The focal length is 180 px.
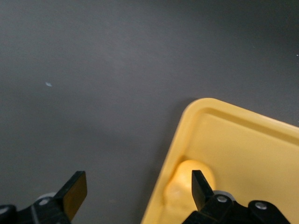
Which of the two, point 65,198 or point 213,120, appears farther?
point 213,120

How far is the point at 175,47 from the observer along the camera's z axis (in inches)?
11.48

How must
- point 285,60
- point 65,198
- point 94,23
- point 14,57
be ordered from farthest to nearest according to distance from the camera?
point 14,57 > point 94,23 > point 285,60 > point 65,198

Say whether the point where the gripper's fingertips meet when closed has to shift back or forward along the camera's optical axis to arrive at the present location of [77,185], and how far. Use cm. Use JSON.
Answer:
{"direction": "back", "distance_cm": 3.1}

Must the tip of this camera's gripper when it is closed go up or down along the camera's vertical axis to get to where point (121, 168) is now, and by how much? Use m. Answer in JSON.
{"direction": "down", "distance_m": 0.035}

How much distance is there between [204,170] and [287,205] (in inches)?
5.70

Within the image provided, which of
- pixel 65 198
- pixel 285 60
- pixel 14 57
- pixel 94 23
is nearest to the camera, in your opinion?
pixel 65 198

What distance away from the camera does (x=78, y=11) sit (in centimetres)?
31.3

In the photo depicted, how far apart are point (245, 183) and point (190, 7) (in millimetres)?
293

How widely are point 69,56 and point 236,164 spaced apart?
0.338 meters

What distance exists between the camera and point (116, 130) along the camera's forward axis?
31.9 cm

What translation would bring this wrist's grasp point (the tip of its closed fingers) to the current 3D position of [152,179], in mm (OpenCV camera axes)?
(13, 52, 150)

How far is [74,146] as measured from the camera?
334mm

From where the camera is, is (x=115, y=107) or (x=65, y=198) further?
(x=115, y=107)

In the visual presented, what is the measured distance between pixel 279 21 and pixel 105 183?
1.265 feet

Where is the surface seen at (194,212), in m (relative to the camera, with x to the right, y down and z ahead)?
(0.021, 0.048, 0.087)

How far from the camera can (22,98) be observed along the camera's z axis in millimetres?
344

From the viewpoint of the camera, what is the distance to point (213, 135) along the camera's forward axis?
289 mm

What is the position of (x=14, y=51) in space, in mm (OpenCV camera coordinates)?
(-258, -119, 339)

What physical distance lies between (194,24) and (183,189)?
0.829 ft

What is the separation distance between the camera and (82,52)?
317mm

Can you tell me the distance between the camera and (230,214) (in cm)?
9.6

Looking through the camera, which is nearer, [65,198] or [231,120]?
[65,198]

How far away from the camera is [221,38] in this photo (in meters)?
0.280

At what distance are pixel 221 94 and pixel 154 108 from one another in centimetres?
10.9

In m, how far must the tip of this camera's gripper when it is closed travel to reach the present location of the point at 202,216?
0.088

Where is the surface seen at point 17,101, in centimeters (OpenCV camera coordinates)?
(-25.8, -2.5, 34.6)
